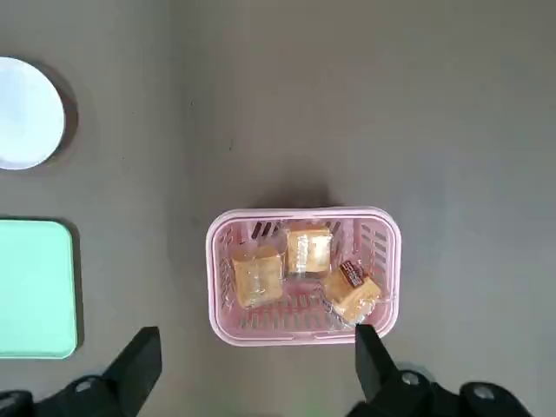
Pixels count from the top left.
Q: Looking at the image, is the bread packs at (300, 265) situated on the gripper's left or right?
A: Right.
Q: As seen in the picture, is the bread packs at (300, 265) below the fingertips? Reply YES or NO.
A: NO.
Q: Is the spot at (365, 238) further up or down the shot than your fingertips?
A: Up.
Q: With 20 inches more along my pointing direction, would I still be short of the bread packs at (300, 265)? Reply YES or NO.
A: NO.
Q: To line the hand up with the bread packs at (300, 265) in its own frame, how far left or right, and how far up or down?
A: Right by 1.6 inches, then down by 3.0 inches.
